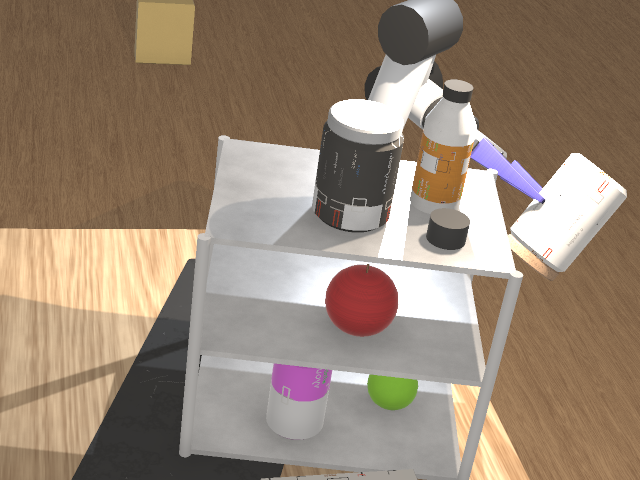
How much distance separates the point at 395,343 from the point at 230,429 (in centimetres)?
22.0

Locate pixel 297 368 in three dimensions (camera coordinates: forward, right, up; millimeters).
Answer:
(1247, -25, -141)

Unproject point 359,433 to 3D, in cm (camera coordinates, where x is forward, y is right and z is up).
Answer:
(133.1, 4.6, -22.6)

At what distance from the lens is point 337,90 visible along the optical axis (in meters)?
3.76

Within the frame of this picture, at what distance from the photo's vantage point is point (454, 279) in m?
1.38

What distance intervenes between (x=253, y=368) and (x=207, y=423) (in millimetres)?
120

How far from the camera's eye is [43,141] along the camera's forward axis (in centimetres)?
320.3

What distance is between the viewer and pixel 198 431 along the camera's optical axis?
129.8cm

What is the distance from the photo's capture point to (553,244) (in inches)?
55.25

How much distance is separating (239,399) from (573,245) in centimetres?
45.1

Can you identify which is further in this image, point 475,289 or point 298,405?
point 475,289

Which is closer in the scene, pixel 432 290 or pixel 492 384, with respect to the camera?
pixel 492 384

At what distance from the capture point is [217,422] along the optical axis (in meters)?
1.31

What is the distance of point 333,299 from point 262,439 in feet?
0.65

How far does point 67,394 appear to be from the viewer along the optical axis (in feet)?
4.38

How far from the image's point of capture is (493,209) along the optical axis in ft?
4.11

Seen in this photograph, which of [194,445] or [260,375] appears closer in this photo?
[194,445]
